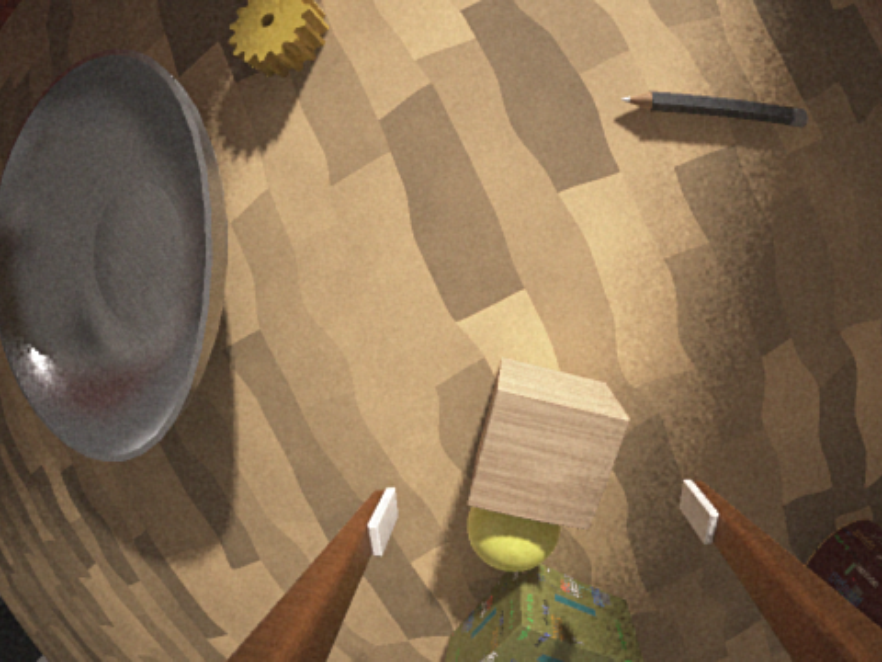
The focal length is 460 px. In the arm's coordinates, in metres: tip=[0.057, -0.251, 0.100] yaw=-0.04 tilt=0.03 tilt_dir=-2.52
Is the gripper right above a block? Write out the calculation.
Block: pixel (546, 445)
Going straight down, the gripper lands at: (536, 444)
Gap right in the image ≈ 0.004 m
Gap up in the image ≈ -0.001 m
Image right, in the arm's axes = (cos(yaw), sin(yaw)) = (cos(-0.04), sin(-0.04)) = (0.999, -0.040)
Image up, in the arm's axes = (-sin(yaw), cos(yaw)) = (0.040, 0.999)
Move = gap right × image right + gap up × image up = 0.004 × (0.999, -0.040) + (-0.001) × (0.040, 0.999) = (0.004, -0.001) m
New position = tip + move = (0.057, -0.251) + (0.004, -0.001) = (0.061, -0.252) m
Distance to move = √(0.004² + (-0.001)²) = 0.004 m
Lined up (within 0.02 m)? 0.004 < 0.02, so yes
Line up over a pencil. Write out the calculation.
Pencil: pixel (719, 107)
Going straight down, the gripper lands at: (536, 444)
Gap right in the image ≈ 0.080 m
Gap up in the image ≈ 0.126 m
Image right, in the arm's axes = (cos(yaw), sin(yaw)) = (cos(-0.04), sin(-0.04)) = (0.999, -0.040)
Image up, in the arm's axes = (-sin(yaw), cos(yaw)) = (0.040, 0.999)
Move = gap right × image right + gap up × image up = 0.080 × (0.999, -0.040) + 0.126 × (0.040, 0.999) = (0.085, 0.123) m
New position = tip + move = (0.057, -0.251) + (0.085, 0.123) = (0.142, -0.128) m
Distance to move = √(0.085² + 0.123²) = 0.150 m
Lined up before moving (within 0.02 m)? 0.150 ≥ 0.02, so no
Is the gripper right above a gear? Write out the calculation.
Gear: pixel (282, 37)
Going straight down, the gripper lands at: (536, 444)
Gap right in the image ≈ -0.102 m
Gap up in the image ≈ 0.159 m
Image right, in the arm's axes = (cos(yaw), sin(yaw)) = (cos(-0.04), sin(-0.04)) = (0.999, -0.040)
Image up, in the arm's axes = (-sin(yaw), cos(yaw)) = (0.040, 0.999)
Move = gap right × image right + gap up × image up = -0.102 × (0.999, -0.040) + 0.159 × (0.040, 0.999) = (-0.096, 0.163) m
New position = tip + move = (0.057, -0.251) + (-0.096, 0.163) = (-0.039, -0.088) m
Distance to move = √((-0.096)² + 0.163²) = 0.189 m
Lined up (within 0.02 m)? 0.189 ≥ 0.02, so no
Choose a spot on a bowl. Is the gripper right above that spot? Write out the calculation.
Bowl: pixel (109, 254)
Going straight down, the gripper lands at: (536, 444)
Gap right in the image ≈ -0.228 m
Gap up in the image ≈ 0.075 m
Image right, in the arm's axes = (cos(yaw), sin(yaw)) = (cos(-0.04), sin(-0.04)) = (0.999, -0.040)
Image up, in the arm's axes = (-sin(yaw), cos(yaw)) = (0.040, 0.999)
Move = gap right × image right + gap up × image up = -0.228 × (0.999, -0.040) + 0.075 × (0.040, 0.999) = (-0.225, 0.084) m
New position = tip + move = (0.057, -0.251) + (-0.225, 0.084) = (-0.168, -0.167) m
Distance to move = √((-0.225)² + 0.084²) = 0.240 m
Lined up (within 0.02 m)? 0.240 ≥ 0.02, so no
